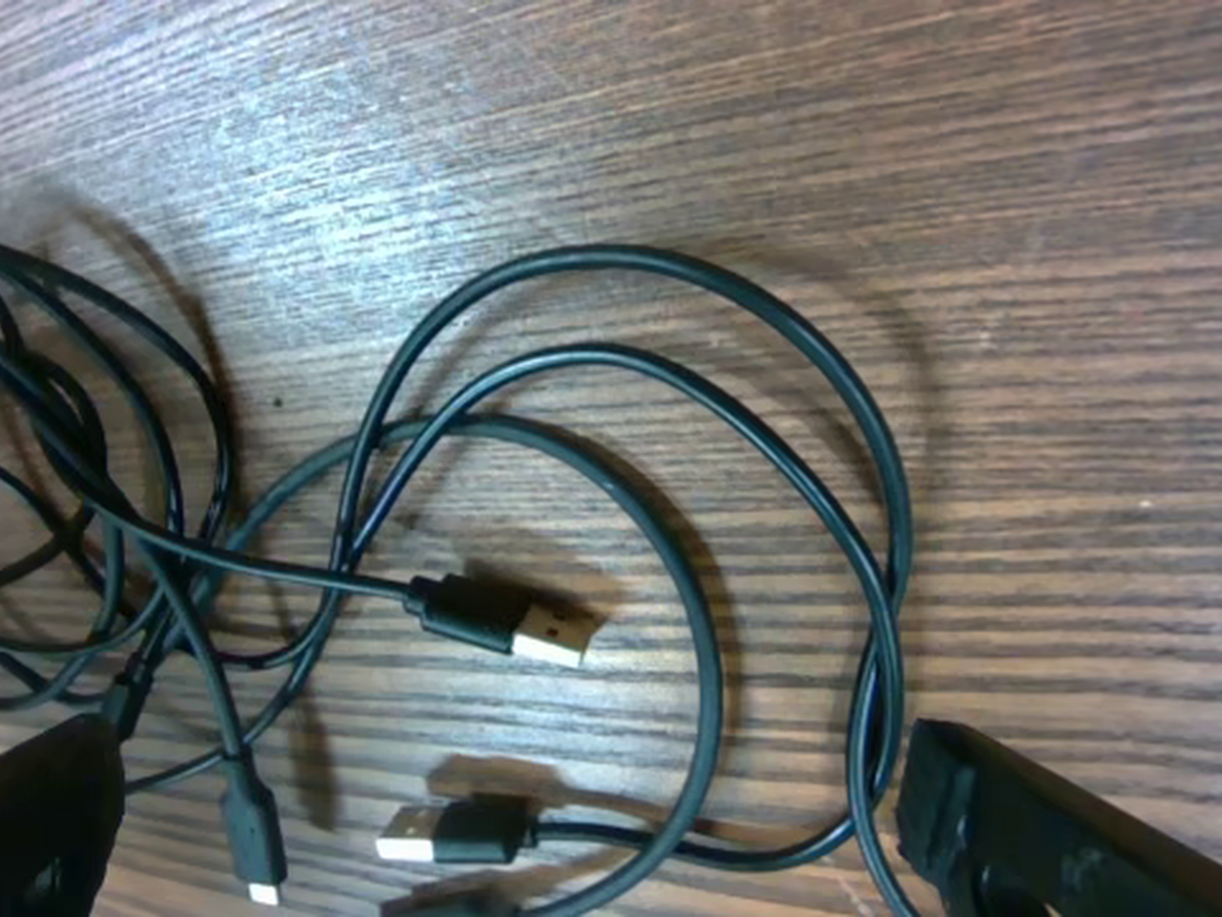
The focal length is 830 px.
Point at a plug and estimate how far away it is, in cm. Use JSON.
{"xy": [484, 615], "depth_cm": 15.0}
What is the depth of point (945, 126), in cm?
10.8
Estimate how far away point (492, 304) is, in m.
0.143
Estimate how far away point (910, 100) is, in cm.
10.9
